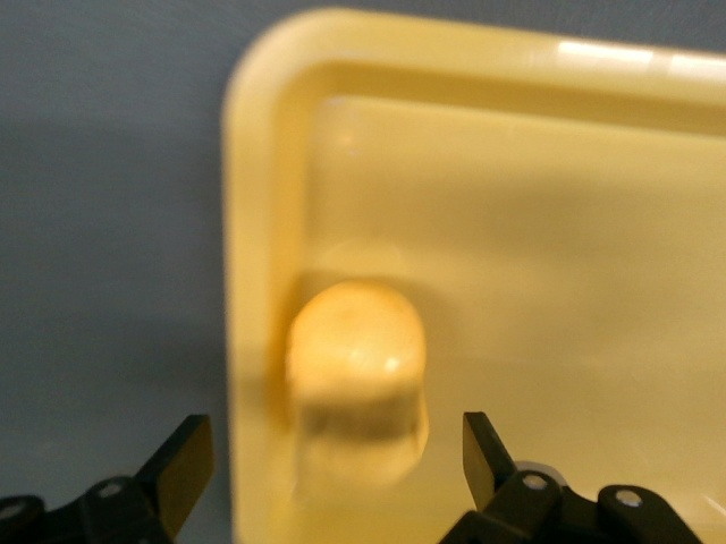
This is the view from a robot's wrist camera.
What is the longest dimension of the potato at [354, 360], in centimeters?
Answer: 8.8 cm.
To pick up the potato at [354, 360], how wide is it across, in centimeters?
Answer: 5.4 cm.
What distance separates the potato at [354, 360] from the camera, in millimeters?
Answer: 163 mm.
